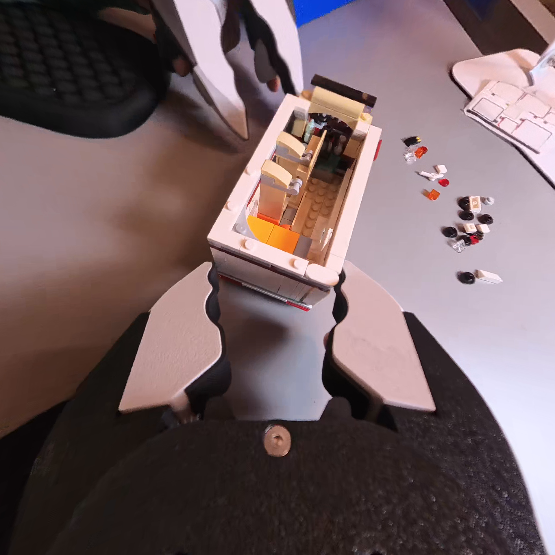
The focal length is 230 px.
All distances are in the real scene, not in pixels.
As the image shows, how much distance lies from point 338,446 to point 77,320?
17.6cm

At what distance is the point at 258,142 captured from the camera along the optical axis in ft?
0.723

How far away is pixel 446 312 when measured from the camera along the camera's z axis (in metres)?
0.184

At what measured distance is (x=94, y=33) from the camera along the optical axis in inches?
8.46

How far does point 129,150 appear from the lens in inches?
7.87

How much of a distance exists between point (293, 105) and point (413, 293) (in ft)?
0.529

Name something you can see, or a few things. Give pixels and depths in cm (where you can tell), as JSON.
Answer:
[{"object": "toy brick van", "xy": [300, 186]}, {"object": "grey table", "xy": [90, 210], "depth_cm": 17.7}, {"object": "black mesh cushion", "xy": [60, 66]}]

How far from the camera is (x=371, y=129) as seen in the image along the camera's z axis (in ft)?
0.481

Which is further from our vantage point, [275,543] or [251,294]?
[251,294]

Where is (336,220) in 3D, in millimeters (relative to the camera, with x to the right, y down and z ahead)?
(34, -32, 133)

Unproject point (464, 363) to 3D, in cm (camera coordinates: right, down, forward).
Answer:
(13.8, 6.4, 17.2)

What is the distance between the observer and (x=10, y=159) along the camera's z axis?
18.3cm

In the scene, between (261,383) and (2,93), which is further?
(2,93)

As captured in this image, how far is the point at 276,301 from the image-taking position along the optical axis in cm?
17.1

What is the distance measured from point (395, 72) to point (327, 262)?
316 mm

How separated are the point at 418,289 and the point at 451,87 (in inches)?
11.01

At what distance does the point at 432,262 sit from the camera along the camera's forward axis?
19.8 centimetres

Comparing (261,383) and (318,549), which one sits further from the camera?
(261,383)
